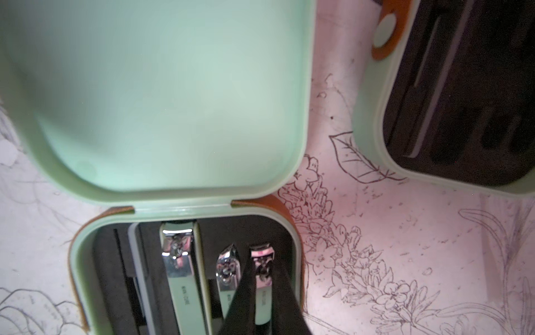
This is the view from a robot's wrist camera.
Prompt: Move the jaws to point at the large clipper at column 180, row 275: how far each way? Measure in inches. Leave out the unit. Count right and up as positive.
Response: (-1.7, -0.1)

